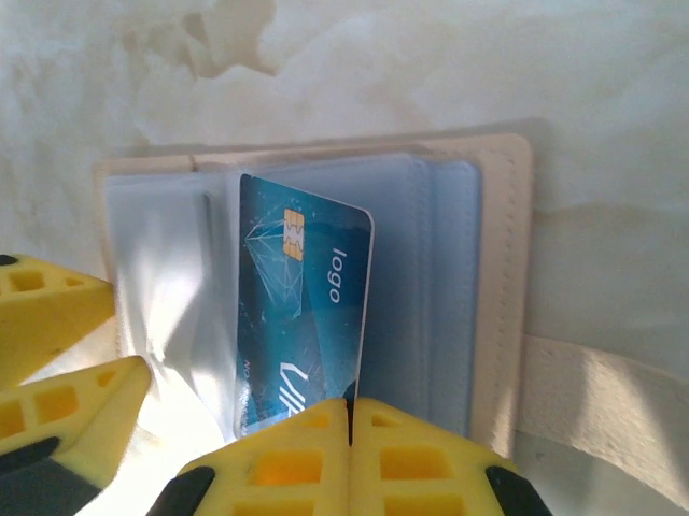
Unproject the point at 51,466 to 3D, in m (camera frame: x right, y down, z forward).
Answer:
(-0.079, 0.055, 0.113)

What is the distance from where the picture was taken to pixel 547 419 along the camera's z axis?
0.295ft

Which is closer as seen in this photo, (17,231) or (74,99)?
(74,99)

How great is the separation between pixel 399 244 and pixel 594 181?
4.2cm

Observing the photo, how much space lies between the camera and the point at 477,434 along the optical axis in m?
0.099

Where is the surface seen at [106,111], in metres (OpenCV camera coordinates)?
(-0.096, -0.061, 0.169)

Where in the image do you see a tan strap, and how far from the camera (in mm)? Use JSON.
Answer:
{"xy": [604, 388], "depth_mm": 84}

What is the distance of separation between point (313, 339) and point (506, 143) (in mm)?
62

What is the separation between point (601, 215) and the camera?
81mm

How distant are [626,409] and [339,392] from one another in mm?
58

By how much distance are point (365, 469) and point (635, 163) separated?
0.237 feet

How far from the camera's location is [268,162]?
4.95 inches

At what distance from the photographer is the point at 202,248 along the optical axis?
0.460ft

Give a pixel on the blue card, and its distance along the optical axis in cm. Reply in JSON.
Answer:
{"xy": [306, 300], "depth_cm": 10.2}

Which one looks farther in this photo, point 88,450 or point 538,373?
point 88,450

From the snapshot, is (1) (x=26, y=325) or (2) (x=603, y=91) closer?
(2) (x=603, y=91)

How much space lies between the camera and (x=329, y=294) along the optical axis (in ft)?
0.318

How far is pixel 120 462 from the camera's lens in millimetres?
139

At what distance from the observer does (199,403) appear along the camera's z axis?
155 mm
